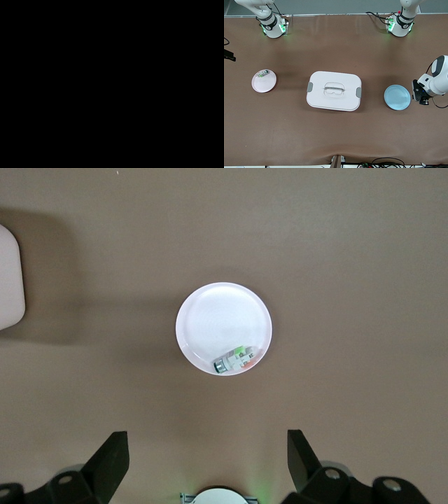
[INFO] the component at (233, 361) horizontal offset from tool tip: Right 1 inch
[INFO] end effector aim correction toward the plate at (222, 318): Right 0 inches, up 2 inches
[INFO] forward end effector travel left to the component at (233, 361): 14 inches
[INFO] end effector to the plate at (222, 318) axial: 15 inches
